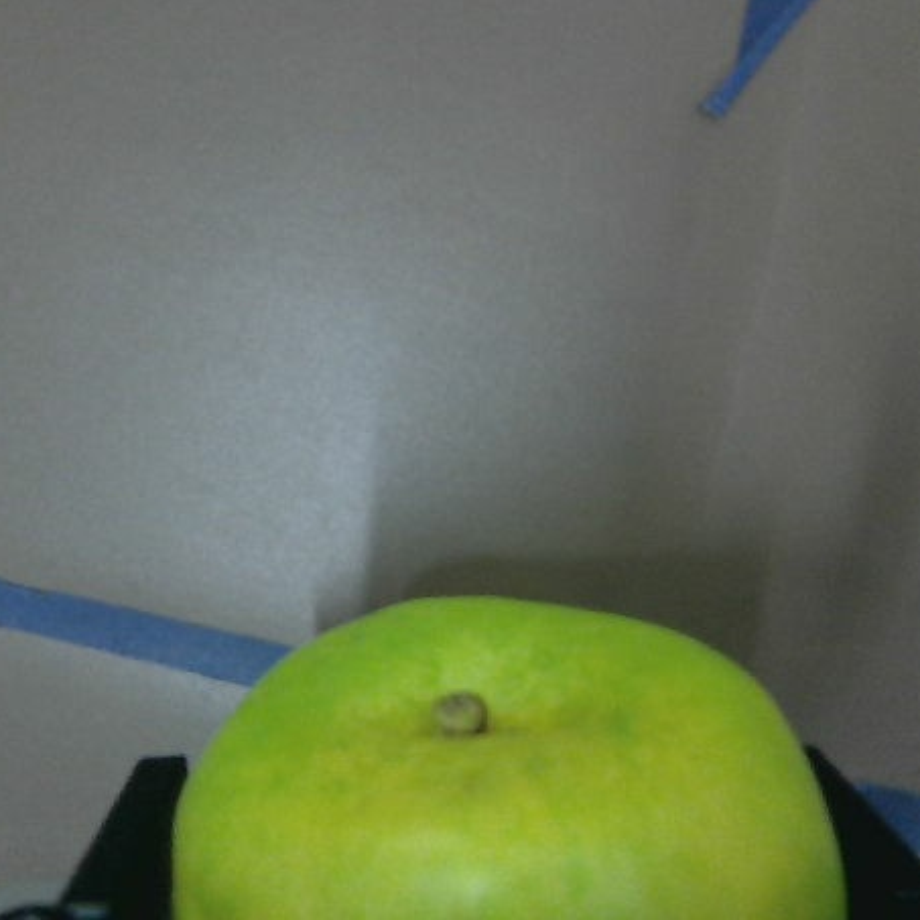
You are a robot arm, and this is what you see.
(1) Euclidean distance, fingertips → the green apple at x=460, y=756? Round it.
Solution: approximately 0.05 m
